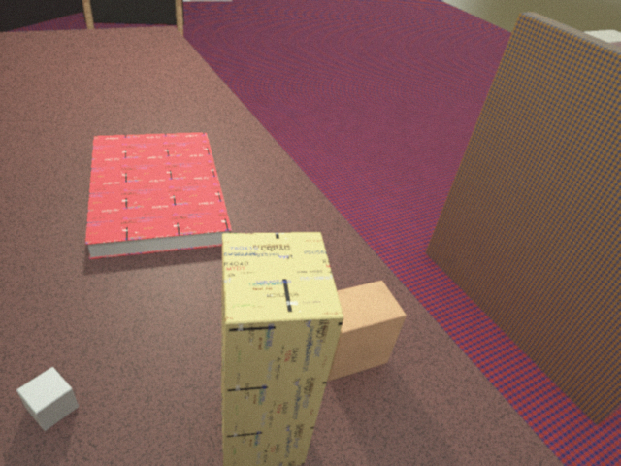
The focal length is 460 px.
**Give me the range from the camera to the book seen at (153, 195). Measure in centimetres. Format: JSON**
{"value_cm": 59.6}

**What's the depth to the spot at (134, 160) (centimetres)? Format: JSON**
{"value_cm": 64.9}

**From this vantage point, how far off is the cube seen at (48, 398) (centimetres)? Format: JSON**
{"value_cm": 37.3}

**I'm trying to figure out if the spot at (310, 325) or the box seen at (366, 328) is closer to the camera. Which? Format: JSON**
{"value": "spot at (310, 325)"}

